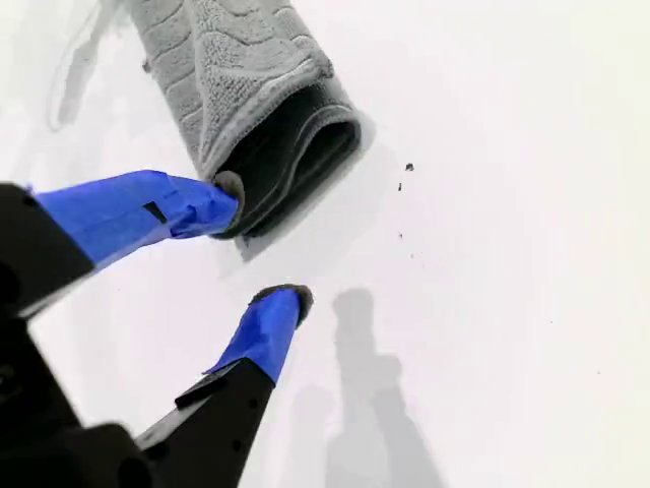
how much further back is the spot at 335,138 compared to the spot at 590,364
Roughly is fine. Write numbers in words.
Sixty-five millimetres
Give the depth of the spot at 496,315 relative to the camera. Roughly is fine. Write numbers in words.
One hundred fifty-four millimetres
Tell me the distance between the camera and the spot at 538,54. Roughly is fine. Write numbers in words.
One hundred sixty-three millimetres
